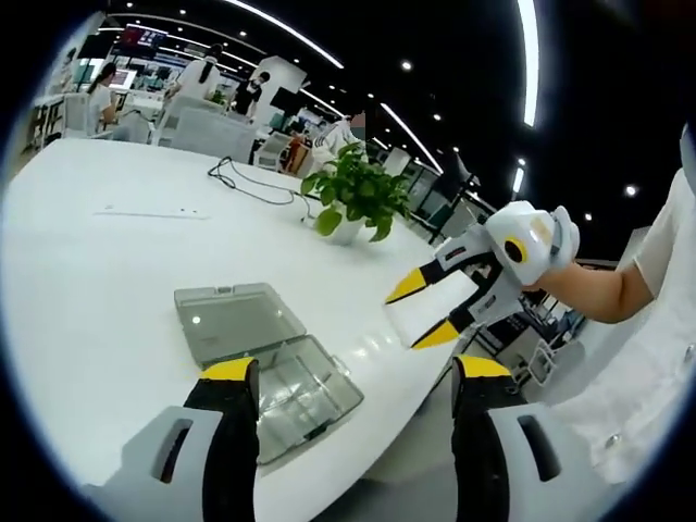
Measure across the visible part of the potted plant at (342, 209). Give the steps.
Physical size: about 26.9 cm
Edge pixels: (317, 230), (386, 174)
Apparent size = sqrt((386 - 317)^2 + (230 - 174)^2) = 89 px
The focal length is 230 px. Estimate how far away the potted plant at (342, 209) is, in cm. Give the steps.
Depth = focal length * physical size / apparent size = 230 * 26.9 / 89 = 69.5 cm
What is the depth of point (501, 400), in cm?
6.2
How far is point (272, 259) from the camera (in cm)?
47.5
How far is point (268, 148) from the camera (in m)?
2.46
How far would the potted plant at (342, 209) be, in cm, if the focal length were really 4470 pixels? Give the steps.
Depth = focal length * physical size / apparent size = 4470 * 26.9 / 89 = 1351.0 cm
